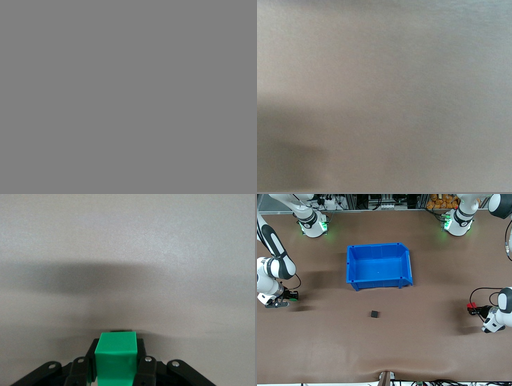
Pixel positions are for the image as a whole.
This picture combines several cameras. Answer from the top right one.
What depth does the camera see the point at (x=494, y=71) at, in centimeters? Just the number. 17.1
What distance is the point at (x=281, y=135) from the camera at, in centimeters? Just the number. 16.3
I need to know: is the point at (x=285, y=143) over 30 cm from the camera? No
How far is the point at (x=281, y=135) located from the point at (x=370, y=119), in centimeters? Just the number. 5.7
